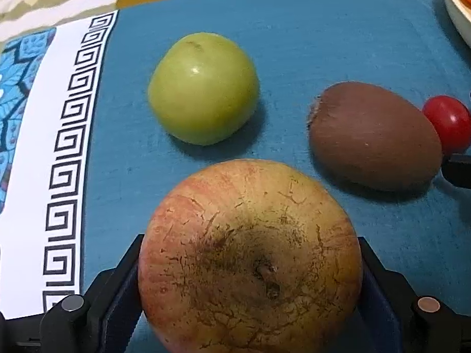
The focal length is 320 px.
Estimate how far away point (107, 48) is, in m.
0.21
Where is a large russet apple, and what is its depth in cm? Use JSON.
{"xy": [252, 262], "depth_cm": 7.7}
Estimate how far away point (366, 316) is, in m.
0.09
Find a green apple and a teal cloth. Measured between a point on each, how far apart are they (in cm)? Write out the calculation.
Green apple: pixel (203, 88), depth ≈ 12.9 cm
Teal cloth: pixel (375, 32), depth ≈ 19.9 cm
Difference across the image ≈ 12.3 cm
Depth difference = 19.9 − 12.9 = 7.0 cm
Total distance = √(difference across the image² + depth difference²) = √(12.3² + 7.0²) = 14.2 cm
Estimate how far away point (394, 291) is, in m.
0.08
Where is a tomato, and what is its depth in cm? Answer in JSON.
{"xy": [450, 118], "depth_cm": 13.2}
